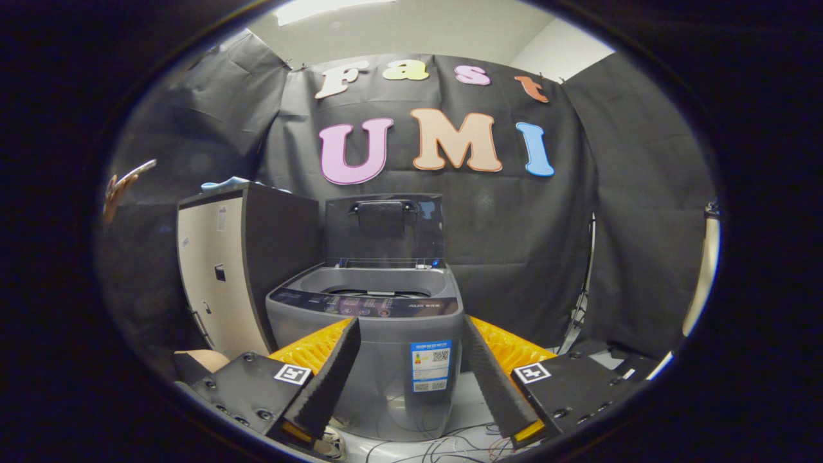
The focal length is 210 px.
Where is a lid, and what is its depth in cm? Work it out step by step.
Pixel: (384, 227)
Opposite edges: (325, 230), (442, 230)
Span in the image = 442 - 325 = 117 px
Physical span ≈ 35.4 cm
Depth = focal length · physical span / span in the image = 210 · 35.4 / 117 = 63.5 cm
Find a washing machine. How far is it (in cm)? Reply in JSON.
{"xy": [381, 281], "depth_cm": 50.1}
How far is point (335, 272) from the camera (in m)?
0.505
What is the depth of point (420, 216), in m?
0.591
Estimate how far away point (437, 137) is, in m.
0.680
